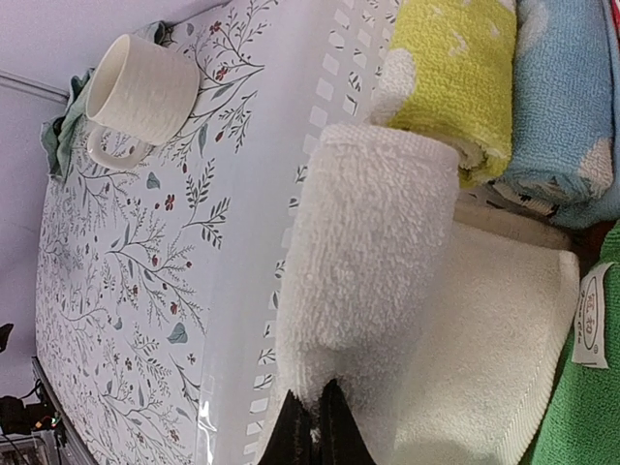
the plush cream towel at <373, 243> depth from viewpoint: 3.1in
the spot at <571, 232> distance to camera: 4.5in
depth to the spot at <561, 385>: 3.4in
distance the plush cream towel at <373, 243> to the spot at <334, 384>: 1.5in
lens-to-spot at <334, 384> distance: 3.2in
